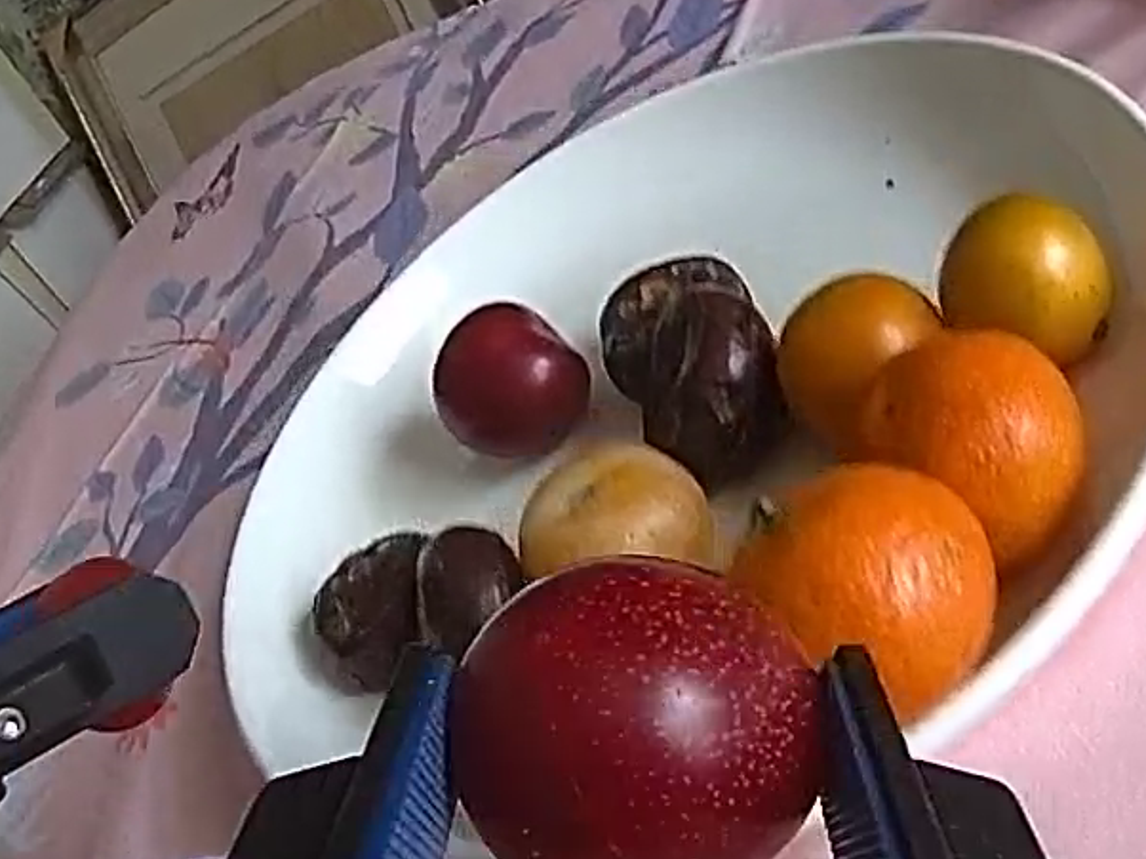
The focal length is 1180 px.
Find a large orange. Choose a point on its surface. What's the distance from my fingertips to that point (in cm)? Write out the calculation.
Where the fingertips would meet: at (652, 706), depth: about 12.9 cm
Large orange: at (861, 559), depth: about 16.5 cm
Ahead = object depth - fingertip depth = 16.5 - 12.9 = 3.6 cm
Right of the fingertips: about 3.0 cm
Down from the fingertips: about -1.1 cm
Distance = sqrt(ahead^2 + right^2 + down^2) = sqrt(3.6^2 + 3.0^2 + (-1.1)^2) = 4.8 cm
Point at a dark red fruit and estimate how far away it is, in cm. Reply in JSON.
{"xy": [638, 747], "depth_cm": 10.5}
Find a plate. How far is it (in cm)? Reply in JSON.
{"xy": [849, 153], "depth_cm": 33.3}
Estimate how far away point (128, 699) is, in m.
0.173
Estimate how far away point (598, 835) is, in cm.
10.5
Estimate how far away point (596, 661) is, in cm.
11.0
